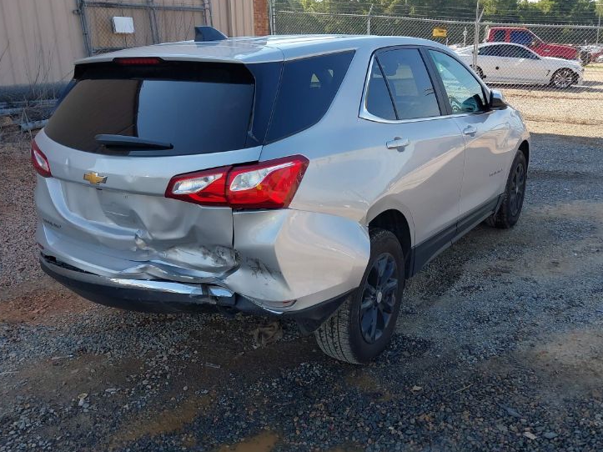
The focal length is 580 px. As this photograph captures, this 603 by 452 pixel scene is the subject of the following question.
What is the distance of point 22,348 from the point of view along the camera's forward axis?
356 cm

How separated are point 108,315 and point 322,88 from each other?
217cm

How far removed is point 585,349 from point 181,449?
242 centimetres

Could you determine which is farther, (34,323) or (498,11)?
(498,11)

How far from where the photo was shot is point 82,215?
295 centimetres

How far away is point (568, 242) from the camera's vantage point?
5.31 m

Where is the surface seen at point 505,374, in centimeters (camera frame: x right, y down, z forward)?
(113, 83, 324)

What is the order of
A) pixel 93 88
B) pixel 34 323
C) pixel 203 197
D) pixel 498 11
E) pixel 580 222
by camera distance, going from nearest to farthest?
pixel 203 197 < pixel 93 88 < pixel 34 323 < pixel 580 222 < pixel 498 11

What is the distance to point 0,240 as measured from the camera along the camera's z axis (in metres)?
5.24

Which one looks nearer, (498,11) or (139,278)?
(139,278)

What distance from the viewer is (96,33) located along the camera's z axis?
1028 cm

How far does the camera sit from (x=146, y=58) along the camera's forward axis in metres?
2.95

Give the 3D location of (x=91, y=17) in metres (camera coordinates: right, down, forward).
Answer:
(-3.69, -3.65, 10.08)

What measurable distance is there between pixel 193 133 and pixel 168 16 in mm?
9899

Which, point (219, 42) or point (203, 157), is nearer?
point (203, 157)

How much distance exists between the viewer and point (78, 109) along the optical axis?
3138 millimetres

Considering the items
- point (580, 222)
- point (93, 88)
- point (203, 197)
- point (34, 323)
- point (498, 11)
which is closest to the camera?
point (203, 197)

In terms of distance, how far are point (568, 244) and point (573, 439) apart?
289cm

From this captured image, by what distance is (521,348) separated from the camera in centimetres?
352

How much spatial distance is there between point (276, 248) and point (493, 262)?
2.91m

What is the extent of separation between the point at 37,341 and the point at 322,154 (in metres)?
2.22

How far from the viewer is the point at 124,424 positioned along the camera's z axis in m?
2.86

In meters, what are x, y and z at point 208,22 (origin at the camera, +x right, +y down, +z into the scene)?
(-1.98, -4.36, 12.28)
